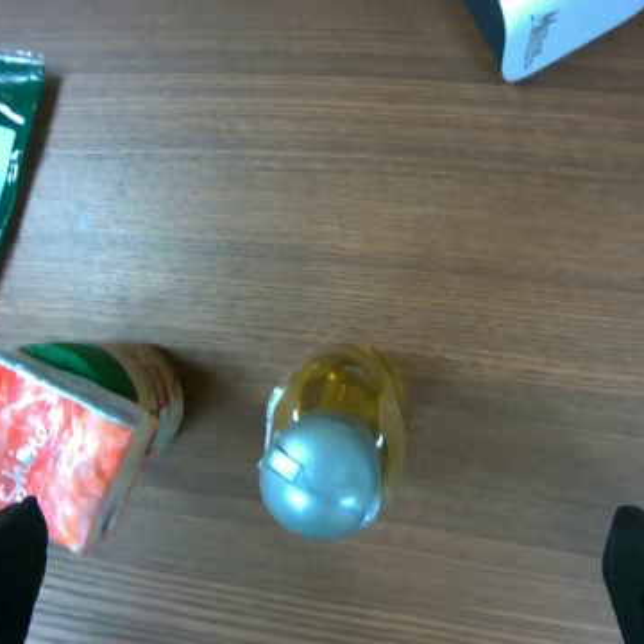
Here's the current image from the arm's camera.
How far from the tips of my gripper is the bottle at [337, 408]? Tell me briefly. 2.8 inches away.
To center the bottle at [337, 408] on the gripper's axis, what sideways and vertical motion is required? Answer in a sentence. Go 0.1 inches right and 0.8 inches down.
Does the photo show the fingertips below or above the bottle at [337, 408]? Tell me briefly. In the photo, the fingertips are below the bottle at [337, 408].
